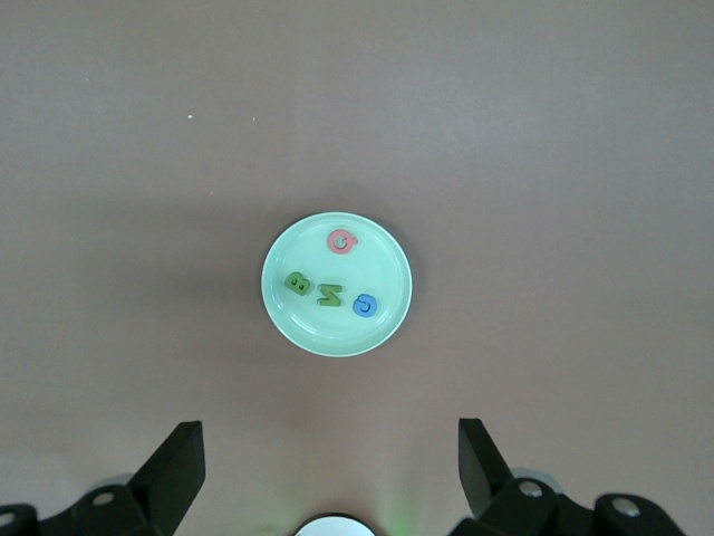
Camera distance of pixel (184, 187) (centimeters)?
56.4 centimeters
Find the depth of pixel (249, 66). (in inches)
20.7 inches
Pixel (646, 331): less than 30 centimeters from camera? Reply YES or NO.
NO
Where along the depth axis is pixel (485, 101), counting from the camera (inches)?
20.8 inches
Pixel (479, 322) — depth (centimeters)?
60.1 centimeters
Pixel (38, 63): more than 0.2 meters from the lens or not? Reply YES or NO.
YES
